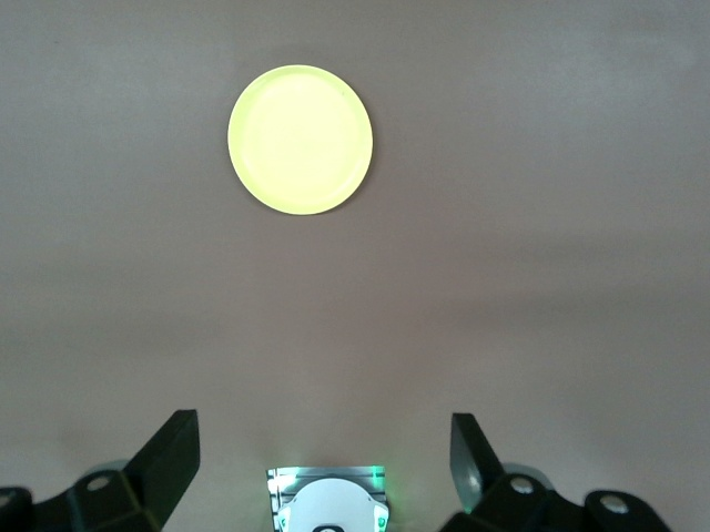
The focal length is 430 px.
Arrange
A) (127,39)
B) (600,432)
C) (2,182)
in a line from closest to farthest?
(127,39)
(2,182)
(600,432)

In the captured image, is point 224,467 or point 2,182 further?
point 224,467

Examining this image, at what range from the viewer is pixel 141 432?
697 mm

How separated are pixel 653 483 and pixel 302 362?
624mm

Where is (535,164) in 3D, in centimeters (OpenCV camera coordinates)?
(23.6, -13.7, 56.9)

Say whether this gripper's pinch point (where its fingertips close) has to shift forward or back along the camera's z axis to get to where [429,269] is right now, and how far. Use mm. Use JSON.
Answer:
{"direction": "forward", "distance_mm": 448}

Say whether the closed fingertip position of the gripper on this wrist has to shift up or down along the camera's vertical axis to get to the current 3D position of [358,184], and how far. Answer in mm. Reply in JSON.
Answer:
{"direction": "up", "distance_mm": 170}

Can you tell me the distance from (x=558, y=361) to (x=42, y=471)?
866mm

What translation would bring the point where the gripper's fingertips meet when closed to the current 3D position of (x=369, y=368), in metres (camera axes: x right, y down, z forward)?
(0.029, 0.095, 0.494)

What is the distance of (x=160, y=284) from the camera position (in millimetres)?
623

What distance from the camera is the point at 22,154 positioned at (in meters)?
0.572

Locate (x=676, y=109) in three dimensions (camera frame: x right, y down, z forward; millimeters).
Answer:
(409, -204, 547)

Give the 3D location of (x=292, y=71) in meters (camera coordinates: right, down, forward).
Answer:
(-0.081, -0.244, 0.531)

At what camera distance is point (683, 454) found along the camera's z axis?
69.6 centimetres

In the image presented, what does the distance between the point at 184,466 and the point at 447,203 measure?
50.5 cm

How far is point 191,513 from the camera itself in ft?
2.439

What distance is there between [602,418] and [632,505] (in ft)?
2.289

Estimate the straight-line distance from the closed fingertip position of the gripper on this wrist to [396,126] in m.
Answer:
0.467

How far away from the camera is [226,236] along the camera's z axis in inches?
23.69

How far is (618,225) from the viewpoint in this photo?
23.24 inches

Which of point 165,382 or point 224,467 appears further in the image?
point 224,467

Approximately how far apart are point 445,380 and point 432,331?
0.086 m

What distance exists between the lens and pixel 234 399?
67.6cm

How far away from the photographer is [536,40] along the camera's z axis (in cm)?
52.6

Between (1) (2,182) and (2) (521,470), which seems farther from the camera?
(2) (521,470)

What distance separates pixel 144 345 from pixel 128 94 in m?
0.358

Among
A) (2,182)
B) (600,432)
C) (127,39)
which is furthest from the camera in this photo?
(600,432)
